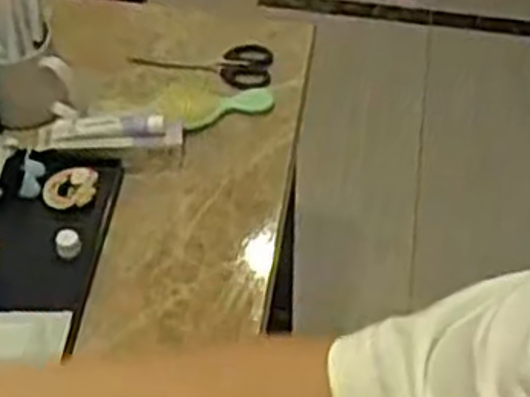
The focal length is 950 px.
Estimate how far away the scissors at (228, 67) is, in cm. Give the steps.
Edges: (133, 63), (268, 48)
Actual span across the line of sight ≈ 14.7 cm
Span in the image = √((268 − 133)² + (63 − 48)²) = 136 px
Distance from the camera = focal length × actual span / span in the image = 950 × 14.7 / 136 = 102.7 cm
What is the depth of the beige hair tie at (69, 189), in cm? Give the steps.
Edges: (41, 189), (97, 189)
Actual span across the line of sight ≈ 5.2 cm
Span in the image = 97 − 41 = 56 px
Distance from the camera = focal length × actual span / span in the image = 950 × 5.2 / 56 = 88.2 cm
